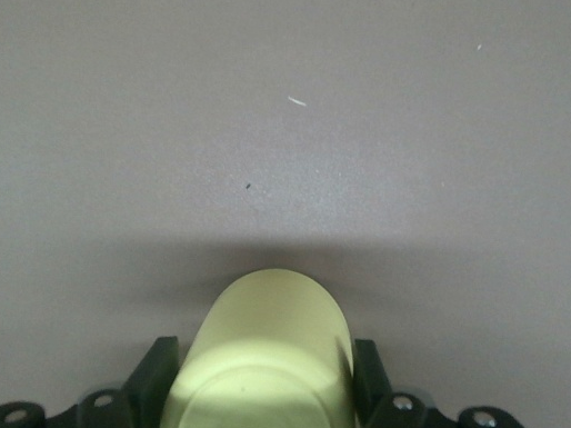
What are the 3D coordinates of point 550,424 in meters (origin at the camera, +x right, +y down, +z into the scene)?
(0.124, 0.098, 0.198)

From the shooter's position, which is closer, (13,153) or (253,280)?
(253,280)

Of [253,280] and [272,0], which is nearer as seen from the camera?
[253,280]

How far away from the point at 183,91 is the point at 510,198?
165 millimetres

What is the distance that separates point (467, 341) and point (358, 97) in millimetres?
127

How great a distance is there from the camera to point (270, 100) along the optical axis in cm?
20.7

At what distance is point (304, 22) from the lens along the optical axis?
20.8 cm

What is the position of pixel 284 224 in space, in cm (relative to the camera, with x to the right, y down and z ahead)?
(0.0, 0.5, 20.5)

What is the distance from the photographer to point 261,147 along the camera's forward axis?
0.678ft

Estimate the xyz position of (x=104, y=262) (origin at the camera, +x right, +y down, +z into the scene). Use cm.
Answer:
(-8.6, 2.3, 20.8)

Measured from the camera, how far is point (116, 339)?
20.7 centimetres

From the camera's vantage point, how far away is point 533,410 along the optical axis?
0.20 metres

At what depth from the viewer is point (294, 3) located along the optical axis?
0.682ft

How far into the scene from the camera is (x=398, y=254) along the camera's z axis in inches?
7.99

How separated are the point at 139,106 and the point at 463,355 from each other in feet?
0.64

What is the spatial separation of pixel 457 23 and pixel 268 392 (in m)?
0.19

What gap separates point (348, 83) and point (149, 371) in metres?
0.15

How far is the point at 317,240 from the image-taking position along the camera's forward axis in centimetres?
20.4

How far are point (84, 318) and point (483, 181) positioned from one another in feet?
0.66

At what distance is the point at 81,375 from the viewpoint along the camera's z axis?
20.7 cm
